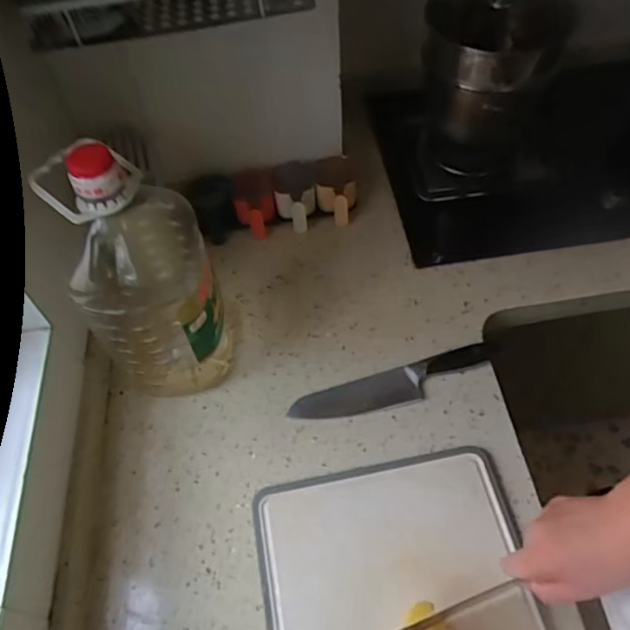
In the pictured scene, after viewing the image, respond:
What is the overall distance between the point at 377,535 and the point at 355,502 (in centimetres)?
4.3

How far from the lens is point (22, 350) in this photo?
64.4 cm

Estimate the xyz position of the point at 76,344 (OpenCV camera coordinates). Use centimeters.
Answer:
(-30.4, 3.7, 71.2)

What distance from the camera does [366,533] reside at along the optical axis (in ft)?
2.05

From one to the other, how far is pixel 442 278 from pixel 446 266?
22 millimetres

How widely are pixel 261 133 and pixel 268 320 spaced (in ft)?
0.97

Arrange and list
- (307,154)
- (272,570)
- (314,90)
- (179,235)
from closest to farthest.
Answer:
1. (272,570)
2. (179,235)
3. (314,90)
4. (307,154)

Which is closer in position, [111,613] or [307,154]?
[111,613]

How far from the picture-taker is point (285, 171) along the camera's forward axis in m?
0.93

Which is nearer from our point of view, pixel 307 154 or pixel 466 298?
pixel 466 298

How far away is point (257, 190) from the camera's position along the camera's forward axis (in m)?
0.94

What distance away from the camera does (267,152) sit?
916 millimetres

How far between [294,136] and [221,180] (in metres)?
0.14

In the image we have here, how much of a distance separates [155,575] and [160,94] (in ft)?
2.05

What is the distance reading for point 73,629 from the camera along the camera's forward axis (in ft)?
1.88

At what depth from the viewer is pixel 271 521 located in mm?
634

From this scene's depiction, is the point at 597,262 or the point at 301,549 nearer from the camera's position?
the point at 301,549

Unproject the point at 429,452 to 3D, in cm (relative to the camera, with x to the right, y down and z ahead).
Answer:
(14.2, 17.0, 69.0)

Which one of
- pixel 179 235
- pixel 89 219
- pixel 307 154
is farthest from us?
pixel 307 154

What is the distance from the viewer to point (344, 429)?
0.71m

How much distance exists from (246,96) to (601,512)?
2.191ft

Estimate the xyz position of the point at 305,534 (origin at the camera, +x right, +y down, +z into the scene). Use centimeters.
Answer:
(-1.0, 24.5, 62.2)

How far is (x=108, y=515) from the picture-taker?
66.6 cm
